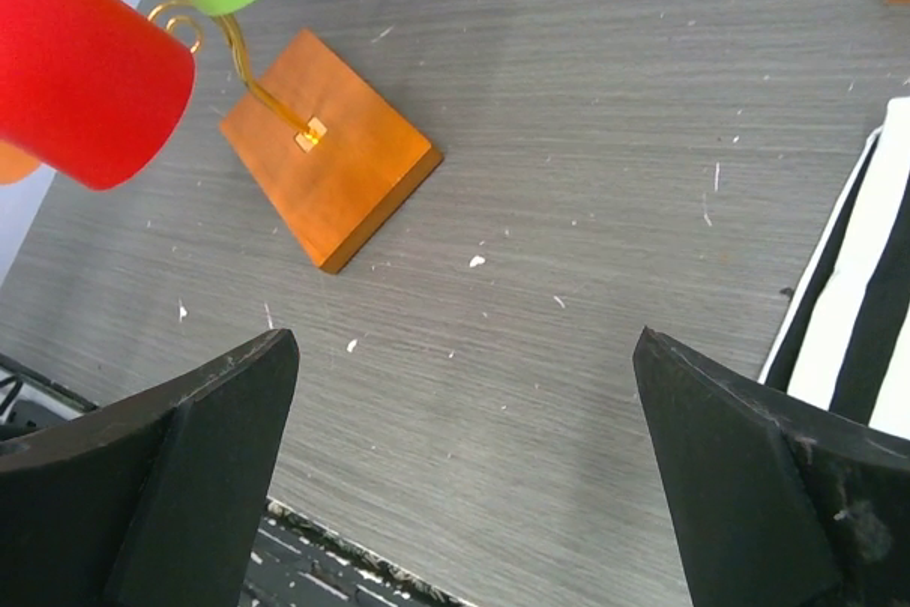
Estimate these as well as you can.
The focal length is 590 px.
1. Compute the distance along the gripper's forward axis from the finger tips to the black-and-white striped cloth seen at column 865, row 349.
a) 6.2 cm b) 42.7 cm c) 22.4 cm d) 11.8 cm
a
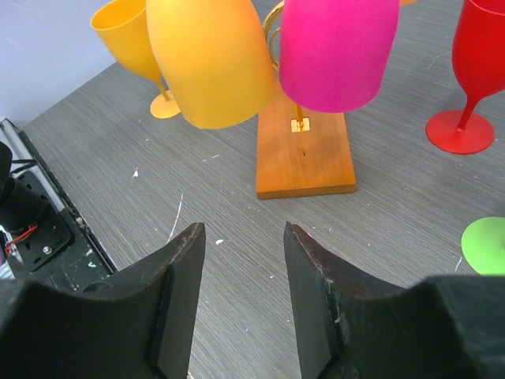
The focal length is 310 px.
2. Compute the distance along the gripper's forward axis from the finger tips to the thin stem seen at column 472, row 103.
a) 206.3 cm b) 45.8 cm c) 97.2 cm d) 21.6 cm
d
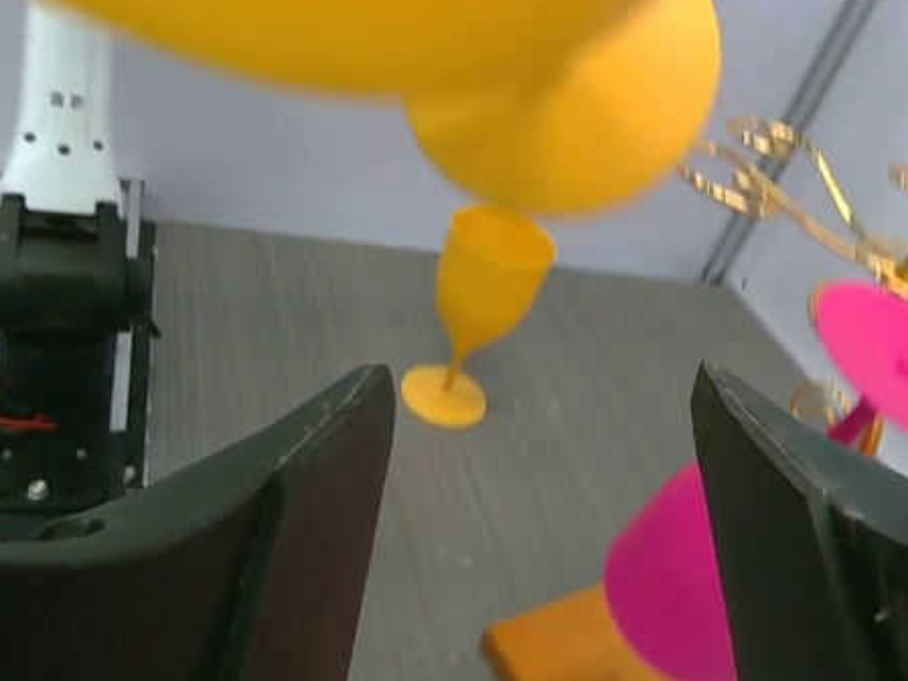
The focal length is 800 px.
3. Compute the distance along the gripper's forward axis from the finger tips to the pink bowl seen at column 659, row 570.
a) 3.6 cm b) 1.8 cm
a
